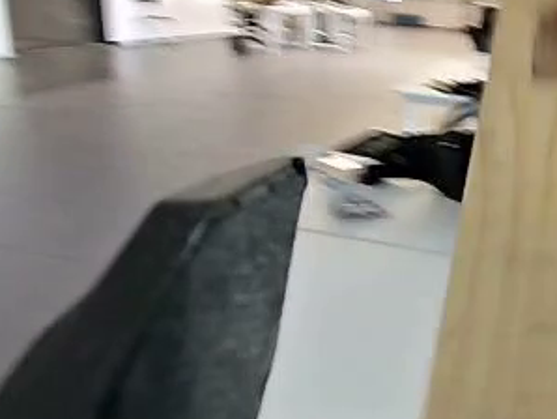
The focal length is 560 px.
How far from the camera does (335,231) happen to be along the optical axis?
835 mm

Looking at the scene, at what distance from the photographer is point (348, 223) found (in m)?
0.857

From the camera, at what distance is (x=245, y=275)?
0.265 feet

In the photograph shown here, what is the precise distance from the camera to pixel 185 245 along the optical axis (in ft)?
0.227

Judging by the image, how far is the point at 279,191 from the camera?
90 mm

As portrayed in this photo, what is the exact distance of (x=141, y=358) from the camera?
62 millimetres

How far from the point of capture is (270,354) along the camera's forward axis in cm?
9.1
